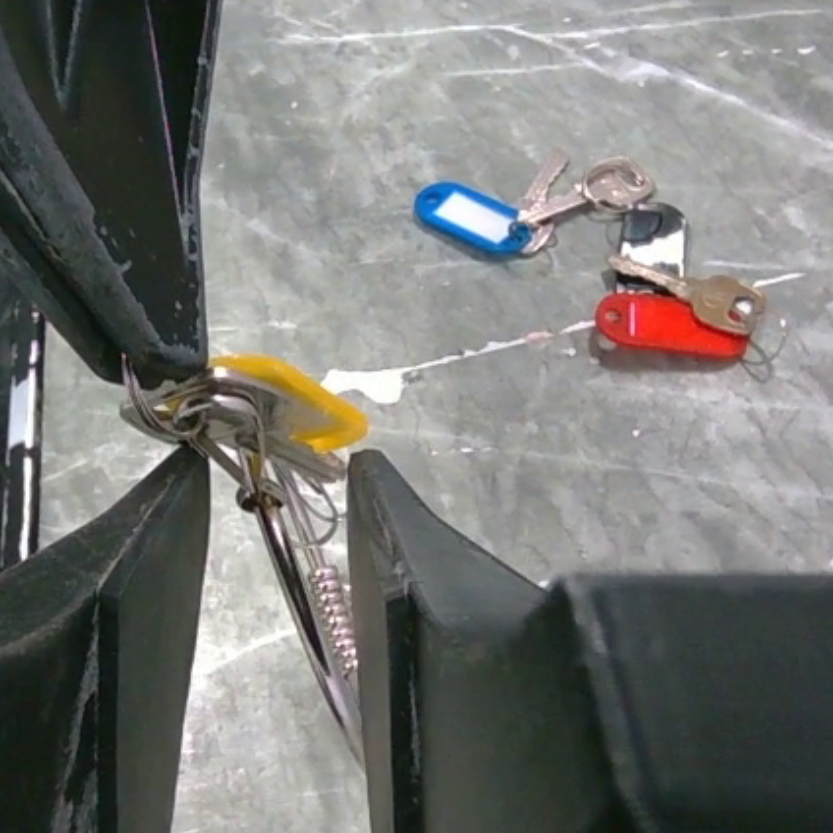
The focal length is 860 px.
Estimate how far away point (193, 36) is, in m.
0.13
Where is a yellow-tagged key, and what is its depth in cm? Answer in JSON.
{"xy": [323, 419], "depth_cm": 13.8}
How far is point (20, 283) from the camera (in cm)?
10.8
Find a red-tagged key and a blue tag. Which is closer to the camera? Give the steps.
Red-tagged key: pixel (647, 321), depth ≈ 28.0 cm
Blue tag: pixel (454, 209), depth ≈ 32.6 cm
Comparison: 28.0 < 32.6
Closer to the camera: red-tagged key
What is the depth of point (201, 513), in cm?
13.2
